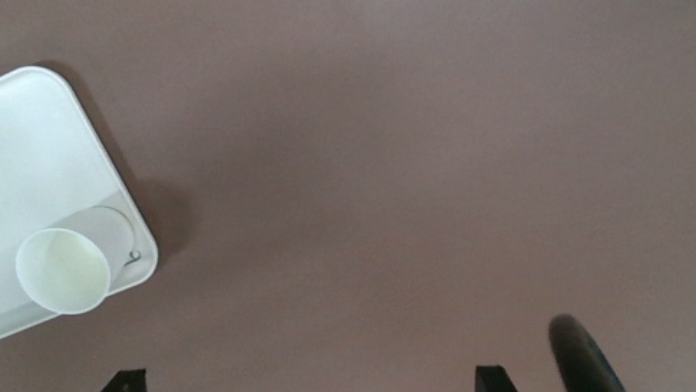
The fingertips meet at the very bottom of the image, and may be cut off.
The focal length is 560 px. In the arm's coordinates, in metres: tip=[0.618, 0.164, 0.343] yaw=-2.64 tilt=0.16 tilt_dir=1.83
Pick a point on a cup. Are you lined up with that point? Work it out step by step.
Cup: at (68, 263)
Spot straight below the gripper: (346, 134)
Gap right in the image ≈ -0.250 m
Gap up in the image ≈ -0.108 m
Image right, in the arm's axes = (cos(yaw), sin(yaw)) = (cos(-2.64), sin(-2.64)) = (-0.877, -0.481)
Image up, in the arm's axes = (-sin(yaw), cos(yaw)) = (0.481, -0.877)
Move = gap right · image right + gap up · image up = -0.250 · (-0.877, -0.481) + (-0.108) · (0.481, -0.877) = (0.167, 0.215) m
Goal = tip + move = (0.618, 0.164) + (0.167, 0.215) = (0.785, 0.379) m
Distance to move = √(0.167² + 0.215²) = 0.272 m
Lined up (within 0.02 m)? 0.272 ≥ 0.02, so no
